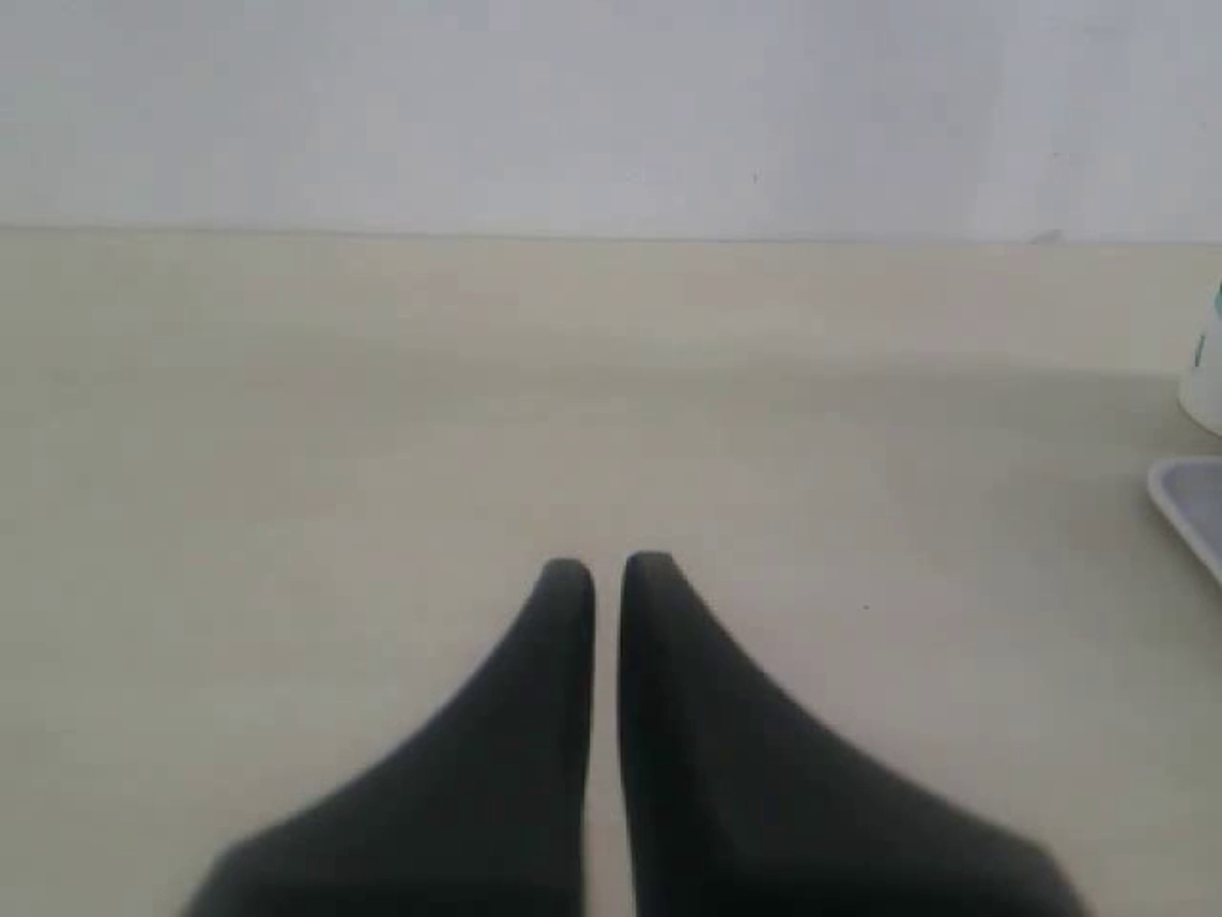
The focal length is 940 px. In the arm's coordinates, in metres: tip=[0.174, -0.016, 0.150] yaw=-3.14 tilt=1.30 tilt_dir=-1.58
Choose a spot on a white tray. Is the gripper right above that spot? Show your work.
White tray: at (1186, 486)
Going straight down, the gripper lands: below the image
Gap right in the image ≈ 0.266 m
Gap up in the image ≈ 0.252 m
Image right, in the arm's axes = (cos(yaw), sin(yaw)) = (cos(-3.14), sin(-3.14)) = (-1.000, -0.002)
Image up, in the arm's axes = (-sin(yaw), cos(yaw)) = (0.002, -1.000)
Move = gap right × image right + gap up × image up = 0.266 × (-1.000, -0.002) + 0.252 × (0.002, -1.000) = (-0.265, -0.253) m
Target = tip + move = (0.174, -0.016) + (-0.265, -0.253) = (-0.091, -0.269) m
Length of the move = √((-0.265)² + (-0.253)²) = 0.366 m
Lined up (within 0.02 m)? 0.366 ≥ 0.02, so no
